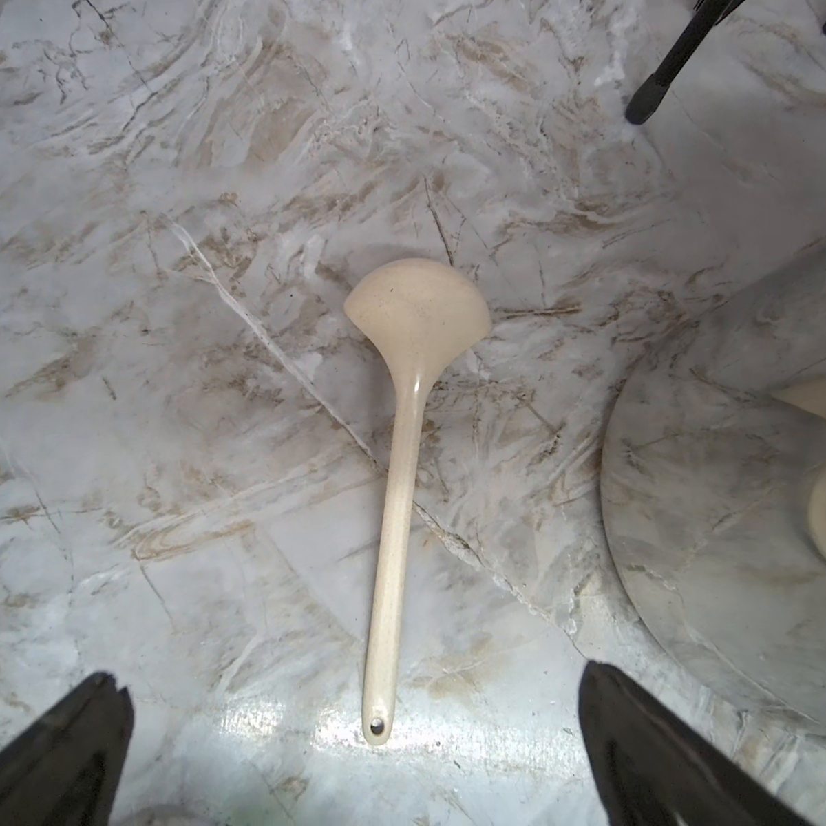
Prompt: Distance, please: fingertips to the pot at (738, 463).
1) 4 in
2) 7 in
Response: 2) 7 in

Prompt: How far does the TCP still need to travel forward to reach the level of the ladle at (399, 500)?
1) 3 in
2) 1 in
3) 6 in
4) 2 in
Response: 3) 6 in

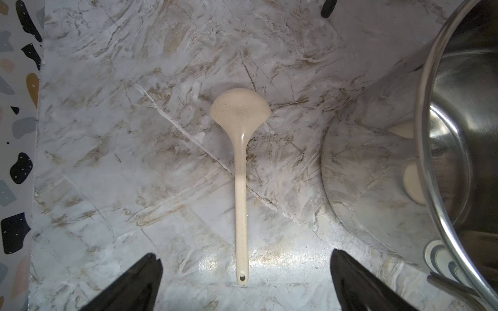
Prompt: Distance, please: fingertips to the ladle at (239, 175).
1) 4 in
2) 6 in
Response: 2) 6 in

